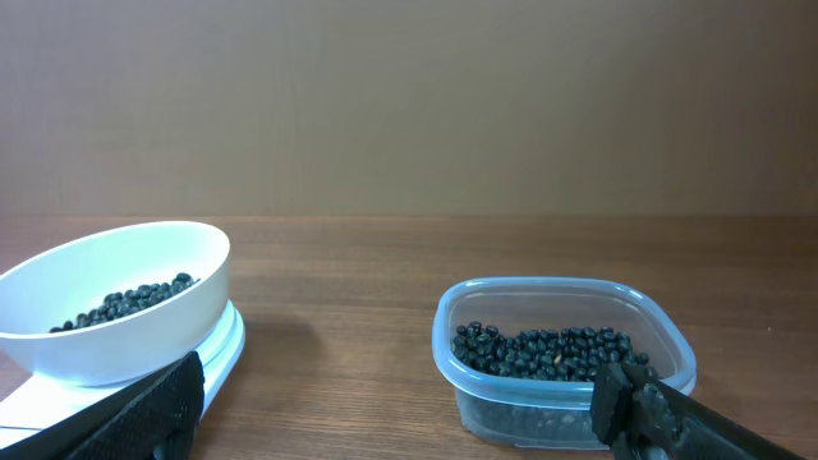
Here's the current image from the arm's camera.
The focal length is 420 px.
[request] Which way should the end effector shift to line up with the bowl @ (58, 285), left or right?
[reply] Left
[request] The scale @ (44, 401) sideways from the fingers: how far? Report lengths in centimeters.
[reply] Left 26.5 centimeters
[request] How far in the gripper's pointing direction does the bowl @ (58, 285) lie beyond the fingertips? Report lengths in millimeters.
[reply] 221 millimeters
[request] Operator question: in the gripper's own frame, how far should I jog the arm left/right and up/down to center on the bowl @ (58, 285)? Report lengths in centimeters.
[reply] Left 29.4 centimeters, then down 11.6 centimeters
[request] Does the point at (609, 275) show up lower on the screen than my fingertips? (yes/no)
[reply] No
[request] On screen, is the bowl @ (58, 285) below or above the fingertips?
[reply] Above
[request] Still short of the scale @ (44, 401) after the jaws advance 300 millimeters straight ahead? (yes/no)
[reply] No
